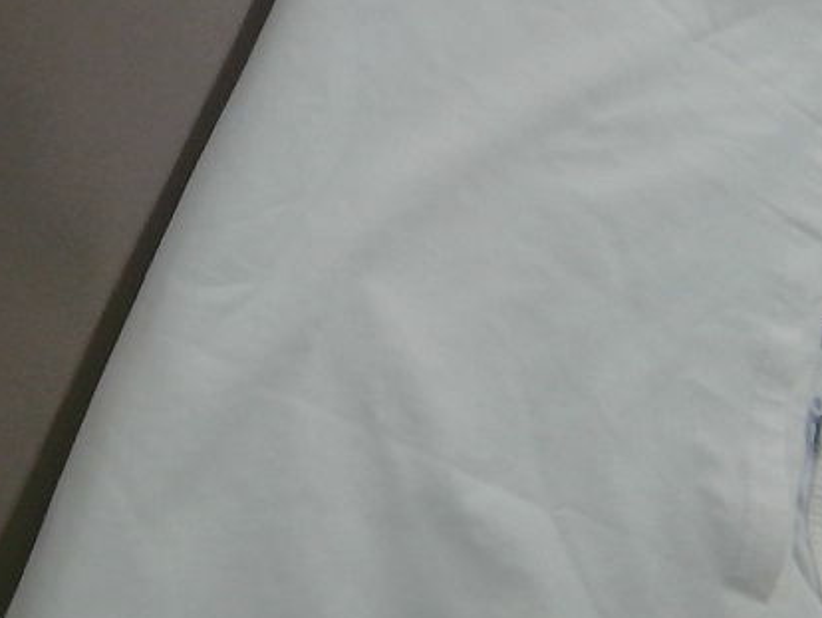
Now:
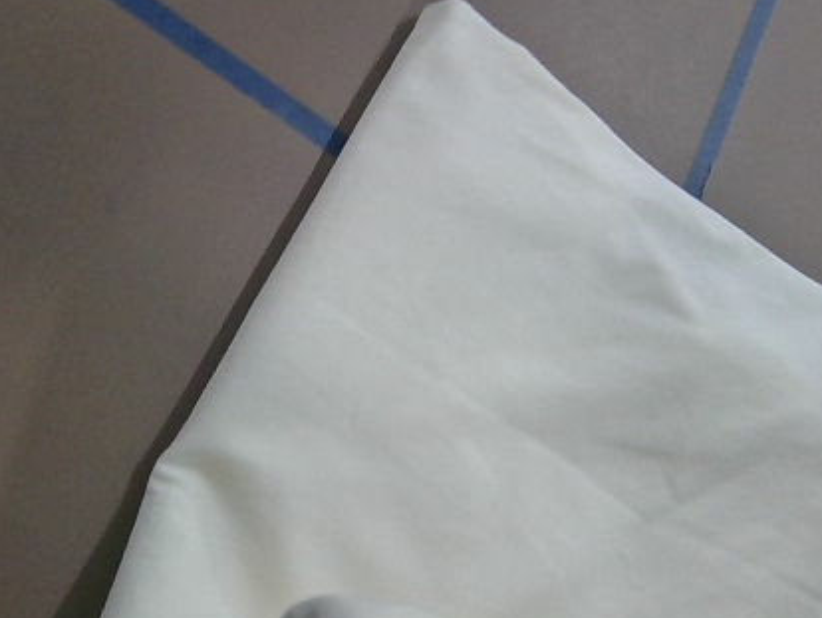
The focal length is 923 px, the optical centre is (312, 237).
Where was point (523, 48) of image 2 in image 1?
out of view
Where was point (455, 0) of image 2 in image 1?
out of view
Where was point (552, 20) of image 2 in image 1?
out of view
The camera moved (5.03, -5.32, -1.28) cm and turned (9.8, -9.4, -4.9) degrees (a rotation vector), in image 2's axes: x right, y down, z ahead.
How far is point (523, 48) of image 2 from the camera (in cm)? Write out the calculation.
Same point in image 1: out of view, so can't triangulate
Depth ≈ 37.4 cm
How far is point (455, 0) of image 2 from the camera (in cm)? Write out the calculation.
Same point in image 1: out of view, so can't triangulate
Depth ≈ 36.8 cm
